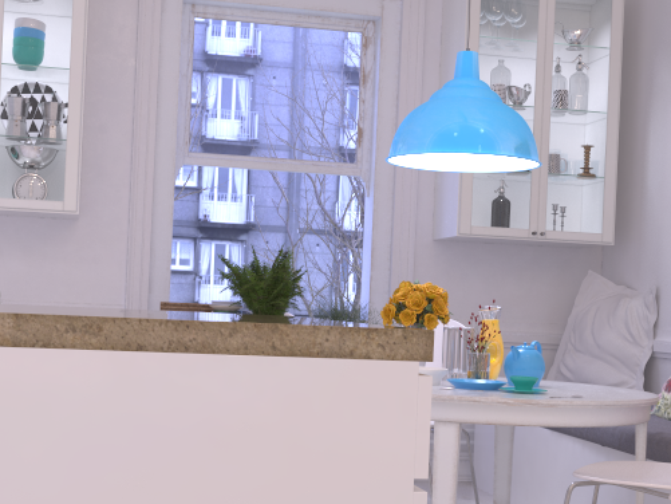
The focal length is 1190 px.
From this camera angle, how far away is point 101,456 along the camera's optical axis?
1580mm

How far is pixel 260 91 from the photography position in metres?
6.13

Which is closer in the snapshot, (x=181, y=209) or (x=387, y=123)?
(x=387, y=123)

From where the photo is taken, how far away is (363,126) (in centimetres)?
623

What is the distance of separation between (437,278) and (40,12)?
2.35 meters

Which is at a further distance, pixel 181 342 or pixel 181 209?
pixel 181 209

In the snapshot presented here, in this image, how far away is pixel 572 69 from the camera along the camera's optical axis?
19.4ft

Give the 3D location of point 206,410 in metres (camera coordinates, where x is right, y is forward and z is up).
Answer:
(-0.18, 1.61, -0.22)

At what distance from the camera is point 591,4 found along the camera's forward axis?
596 cm

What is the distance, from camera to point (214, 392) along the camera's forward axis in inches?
63.6

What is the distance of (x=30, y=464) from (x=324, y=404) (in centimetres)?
41

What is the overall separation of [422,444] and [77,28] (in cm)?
415

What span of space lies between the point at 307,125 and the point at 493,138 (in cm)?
220

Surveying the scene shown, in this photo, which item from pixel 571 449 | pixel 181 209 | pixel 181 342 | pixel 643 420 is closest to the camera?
pixel 181 342

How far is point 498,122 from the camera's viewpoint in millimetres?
4145

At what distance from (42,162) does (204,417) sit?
3.96 m

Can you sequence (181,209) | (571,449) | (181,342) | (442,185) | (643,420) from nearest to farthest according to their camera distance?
(181,342) → (643,420) → (571,449) → (442,185) → (181,209)

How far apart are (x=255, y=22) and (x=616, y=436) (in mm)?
2959

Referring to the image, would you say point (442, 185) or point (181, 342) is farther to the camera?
point (442, 185)

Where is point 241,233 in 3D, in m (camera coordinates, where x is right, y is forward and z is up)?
(-0.74, 9.31, 0.14)

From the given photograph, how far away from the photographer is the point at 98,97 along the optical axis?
19.1 ft

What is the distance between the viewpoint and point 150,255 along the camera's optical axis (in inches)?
231

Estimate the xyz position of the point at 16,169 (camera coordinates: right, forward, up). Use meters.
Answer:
(-1.43, 5.32, 0.37)
